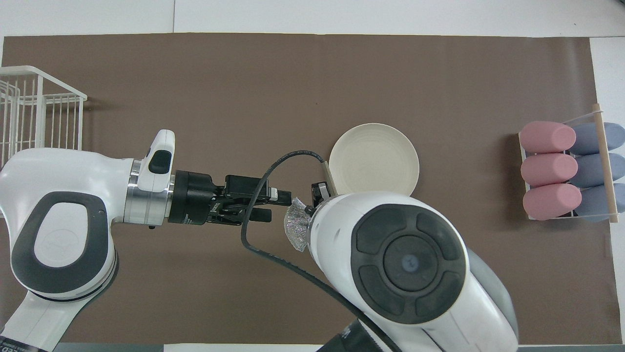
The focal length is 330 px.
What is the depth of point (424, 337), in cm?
23.1
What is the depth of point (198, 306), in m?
0.818
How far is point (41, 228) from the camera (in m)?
0.348
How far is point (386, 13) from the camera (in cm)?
91.2
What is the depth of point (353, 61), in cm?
88.9
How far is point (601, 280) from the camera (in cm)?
82.3
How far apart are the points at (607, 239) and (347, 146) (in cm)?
69.6
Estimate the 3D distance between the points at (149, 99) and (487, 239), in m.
0.941
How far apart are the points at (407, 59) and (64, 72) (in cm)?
91.4
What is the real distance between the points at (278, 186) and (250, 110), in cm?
21.3
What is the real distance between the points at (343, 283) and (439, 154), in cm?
73.6
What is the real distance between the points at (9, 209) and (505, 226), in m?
0.950
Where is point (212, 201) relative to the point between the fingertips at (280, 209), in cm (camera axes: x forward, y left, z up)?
-6.7, 8.9, 1.7
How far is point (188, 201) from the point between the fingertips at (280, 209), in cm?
14.5
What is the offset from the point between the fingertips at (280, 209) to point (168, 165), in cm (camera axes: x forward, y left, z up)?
-11.1, 13.1, 6.5
